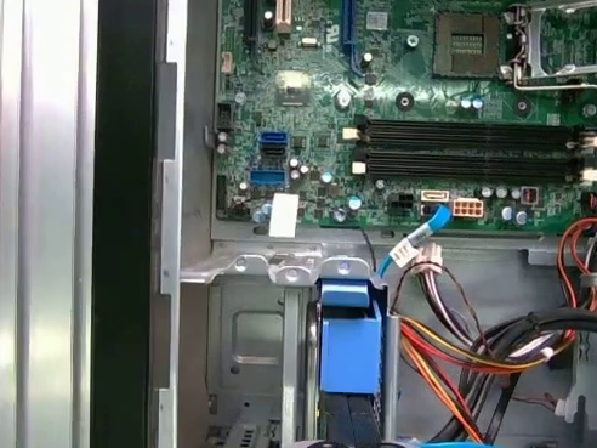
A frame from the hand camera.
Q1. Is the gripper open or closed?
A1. It isn't possible to tell, because the gripper's jaws can't be clearly seen in the photo.

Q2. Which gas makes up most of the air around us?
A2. Nitrogen

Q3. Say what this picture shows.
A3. It shows the inside of an opened desktop computer case, with a green circuit board, cables and a blue plastic bracket.

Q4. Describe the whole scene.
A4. An open metal computer case is seen from above, with a green motherboard in the upper part that has two long black memory slots and a processor socket. Below the board are a blue plastic bracket and bundles of black, red, orange and yellow wires. A ribbed silver metal surface and a dark strip run down the left side.

Q5. What depth would a depth sensor at the camera report for the spot seen at (351, 361) (inches)? A rough figure will do.
A5. approx. 7in

Q6. Next, the distance between the spot at (519, 310) and the spot seen at (351, 361). [inches] A rough figure will do.
A6. approx. 8in

